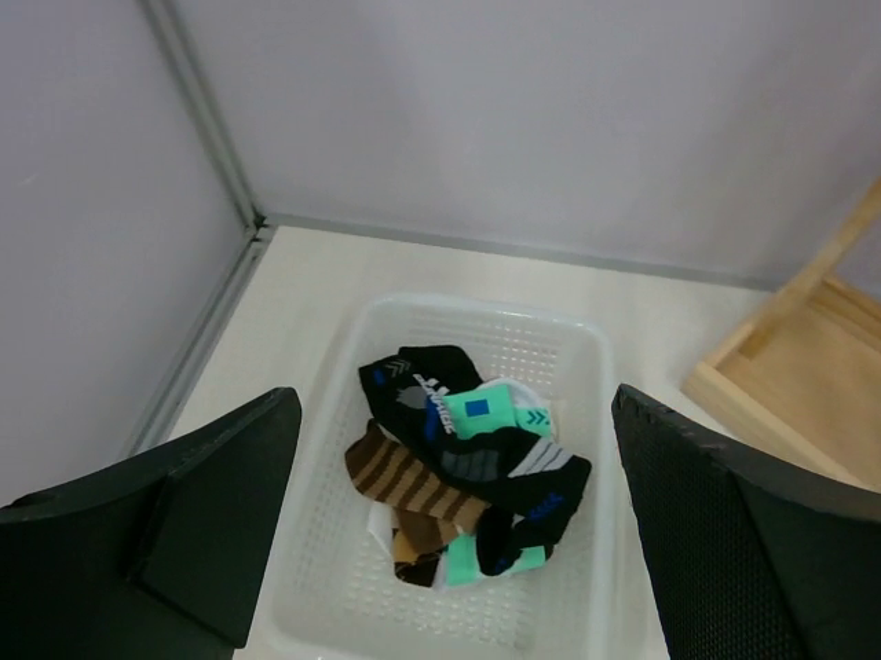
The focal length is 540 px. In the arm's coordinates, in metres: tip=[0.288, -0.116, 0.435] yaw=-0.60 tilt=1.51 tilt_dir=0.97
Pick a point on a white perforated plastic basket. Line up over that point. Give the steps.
White perforated plastic basket: pixel (482, 307)
Spot straight below the gripper: (445, 626)
Gap right in the image ≈ 0.036 m
Gap up in the image ≈ 0.282 m
Image right, in the arm's axes = (cos(yaw), sin(yaw)) = (cos(-0.60), sin(-0.60)) = (0.825, -0.565)
Image up, in the arm's axes = (-sin(yaw), cos(yaw)) = (0.565, 0.825)
Move = gap right × image right + gap up × image up = 0.036 × (0.825, -0.565) + 0.282 × (0.565, 0.825) = (0.189, 0.212) m
Goal = tip + move = (0.288, -0.116) + (0.189, 0.212) = (0.477, 0.096) m
Distance to move = √(0.189² + 0.212²) = 0.284 m
Already lined up (within 0.02 m)? 0.284 ≥ 0.02, so no
